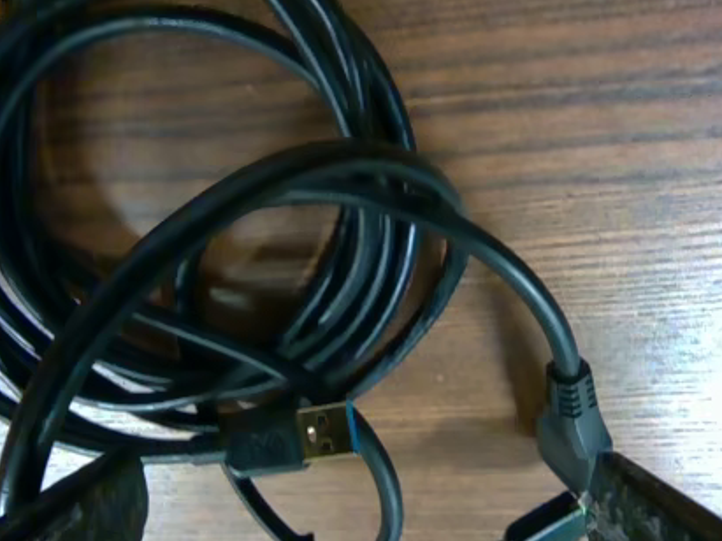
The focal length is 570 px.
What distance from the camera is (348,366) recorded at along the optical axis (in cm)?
15.3

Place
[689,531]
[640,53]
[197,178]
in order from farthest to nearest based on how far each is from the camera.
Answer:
[197,178] → [640,53] → [689,531]

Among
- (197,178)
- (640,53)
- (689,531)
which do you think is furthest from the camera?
(197,178)

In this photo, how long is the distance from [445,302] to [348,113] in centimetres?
5.4

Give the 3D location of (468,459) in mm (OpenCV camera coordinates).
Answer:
(33, 58, 172)

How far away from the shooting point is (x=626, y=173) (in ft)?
0.445

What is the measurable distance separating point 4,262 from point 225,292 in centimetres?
5.6

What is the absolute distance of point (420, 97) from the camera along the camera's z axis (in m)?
0.136

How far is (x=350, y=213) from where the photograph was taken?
138 millimetres

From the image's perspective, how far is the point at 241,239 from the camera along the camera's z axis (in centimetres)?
15.5

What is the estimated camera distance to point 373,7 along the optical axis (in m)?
0.130

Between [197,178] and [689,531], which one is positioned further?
[197,178]

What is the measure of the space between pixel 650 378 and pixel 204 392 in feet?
0.397

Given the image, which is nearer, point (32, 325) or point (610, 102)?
point (610, 102)

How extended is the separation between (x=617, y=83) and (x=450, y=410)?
0.097 metres

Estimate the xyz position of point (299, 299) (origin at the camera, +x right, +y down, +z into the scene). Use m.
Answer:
(-0.017, 0.008, 0.159)

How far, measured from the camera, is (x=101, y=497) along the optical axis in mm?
79

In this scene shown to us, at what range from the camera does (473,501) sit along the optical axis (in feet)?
0.582

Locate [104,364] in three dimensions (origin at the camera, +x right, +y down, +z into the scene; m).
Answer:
(-0.069, 0.025, 0.154)

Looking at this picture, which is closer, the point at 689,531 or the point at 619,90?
the point at 689,531

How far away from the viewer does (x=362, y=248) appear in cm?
13.5

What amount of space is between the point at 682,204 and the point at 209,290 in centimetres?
12.5

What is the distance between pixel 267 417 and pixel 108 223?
0.238 ft
